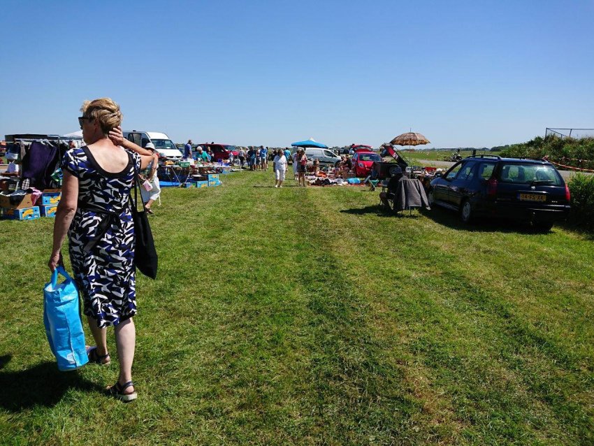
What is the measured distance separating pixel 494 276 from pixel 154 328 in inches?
179

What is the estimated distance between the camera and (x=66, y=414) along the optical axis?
254 cm

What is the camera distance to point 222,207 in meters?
10.6

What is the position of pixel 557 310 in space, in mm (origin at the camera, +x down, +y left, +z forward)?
(1008, -3016, 4273)

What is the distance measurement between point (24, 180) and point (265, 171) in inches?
680

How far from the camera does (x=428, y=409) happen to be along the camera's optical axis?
2654 mm

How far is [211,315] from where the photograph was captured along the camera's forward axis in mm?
3945

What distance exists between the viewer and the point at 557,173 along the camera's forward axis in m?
8.05

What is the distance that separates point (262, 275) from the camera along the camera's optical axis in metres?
5.10

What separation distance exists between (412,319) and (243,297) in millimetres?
1933

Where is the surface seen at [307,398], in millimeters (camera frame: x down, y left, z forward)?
(1305, -76, 2750)

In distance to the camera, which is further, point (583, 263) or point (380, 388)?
point (583, 263)

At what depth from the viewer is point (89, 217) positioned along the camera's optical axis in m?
2.42

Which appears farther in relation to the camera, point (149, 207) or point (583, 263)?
point (149, 207)

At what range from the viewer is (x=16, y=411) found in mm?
2559

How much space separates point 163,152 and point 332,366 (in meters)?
21.2

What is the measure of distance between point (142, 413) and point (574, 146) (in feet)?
92.9

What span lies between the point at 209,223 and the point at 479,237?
5801mm

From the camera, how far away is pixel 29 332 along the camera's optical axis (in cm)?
354

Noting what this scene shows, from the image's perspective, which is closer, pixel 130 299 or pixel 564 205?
pixel 130 299

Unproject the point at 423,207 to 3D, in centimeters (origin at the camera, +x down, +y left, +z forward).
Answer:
(-42, -339, 991)

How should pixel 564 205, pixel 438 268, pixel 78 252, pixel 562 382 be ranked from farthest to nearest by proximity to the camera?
pixel 564 205 > pixel 438 268 > pixel 562 382 > pixel 78 252

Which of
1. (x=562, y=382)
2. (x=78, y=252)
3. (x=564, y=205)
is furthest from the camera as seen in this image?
(x=564, y=205)
